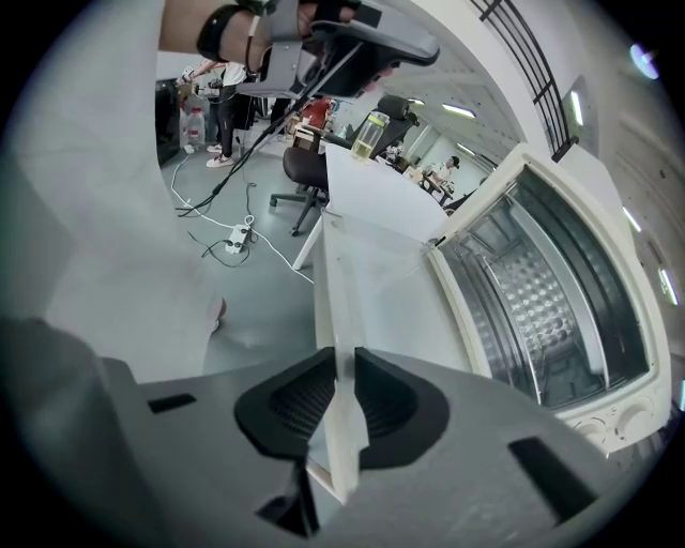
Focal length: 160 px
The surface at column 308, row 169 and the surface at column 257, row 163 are 1266 mm apart.
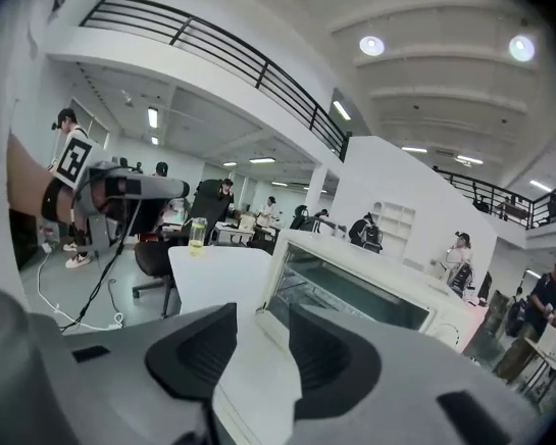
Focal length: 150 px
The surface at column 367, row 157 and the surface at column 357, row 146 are 528 mm apart.
